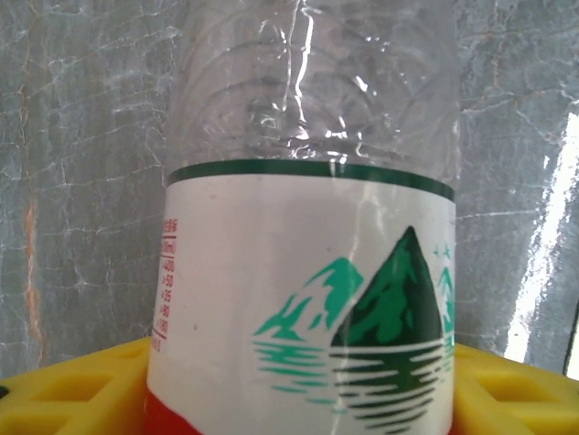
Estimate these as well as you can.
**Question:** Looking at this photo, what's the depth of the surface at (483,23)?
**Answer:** I'd estimate 0.105 metres.

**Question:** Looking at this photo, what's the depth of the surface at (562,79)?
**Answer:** I'd estimate 0.099 metres.

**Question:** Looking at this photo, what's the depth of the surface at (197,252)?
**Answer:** I'd estimate 0.060 metres.

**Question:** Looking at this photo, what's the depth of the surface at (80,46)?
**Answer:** I'd estimate 0.144 metres.

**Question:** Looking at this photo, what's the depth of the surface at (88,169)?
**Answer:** I'd estimate 0.138 metres.

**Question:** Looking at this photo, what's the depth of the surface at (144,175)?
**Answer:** I'd estimate 0.131 metres.

